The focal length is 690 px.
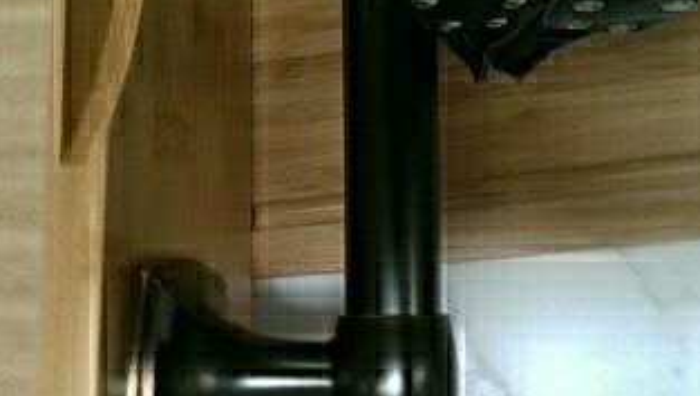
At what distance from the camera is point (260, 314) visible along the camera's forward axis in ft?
0.711

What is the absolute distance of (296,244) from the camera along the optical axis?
21.5 cm

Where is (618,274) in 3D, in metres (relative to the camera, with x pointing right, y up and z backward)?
(0.080, -0.023, -0.206)

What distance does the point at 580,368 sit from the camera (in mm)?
206

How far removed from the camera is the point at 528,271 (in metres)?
0.209

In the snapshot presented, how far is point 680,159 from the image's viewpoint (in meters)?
0.202

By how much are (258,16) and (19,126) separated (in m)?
0.089

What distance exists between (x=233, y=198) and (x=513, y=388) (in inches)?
4.00

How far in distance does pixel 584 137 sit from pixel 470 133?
0.034m

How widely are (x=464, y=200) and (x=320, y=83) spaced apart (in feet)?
0.191

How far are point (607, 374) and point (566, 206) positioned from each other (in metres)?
0.051

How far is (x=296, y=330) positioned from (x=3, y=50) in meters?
0.137

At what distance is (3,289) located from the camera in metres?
0.231

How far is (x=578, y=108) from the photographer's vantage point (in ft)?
0.680

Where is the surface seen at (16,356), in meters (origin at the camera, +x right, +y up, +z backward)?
(-0.109, -0.052, -0.229)

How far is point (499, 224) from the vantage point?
0.691 feet

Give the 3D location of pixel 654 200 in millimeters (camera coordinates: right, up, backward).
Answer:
(90, -1, -203)

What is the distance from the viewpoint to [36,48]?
0.234 m
